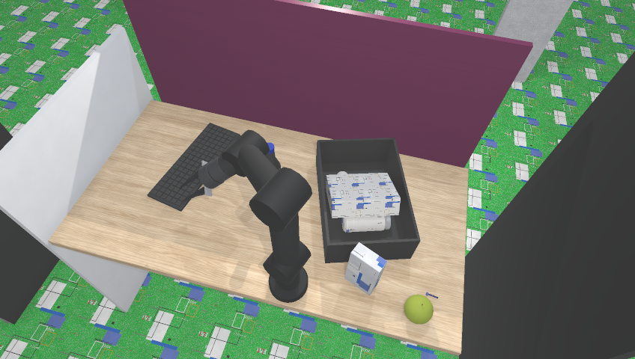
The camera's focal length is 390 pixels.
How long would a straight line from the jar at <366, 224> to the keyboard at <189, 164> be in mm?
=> about 632 mm
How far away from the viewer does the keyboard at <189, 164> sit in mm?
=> about 1342 mm
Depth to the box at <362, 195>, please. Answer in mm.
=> about 1172 mm
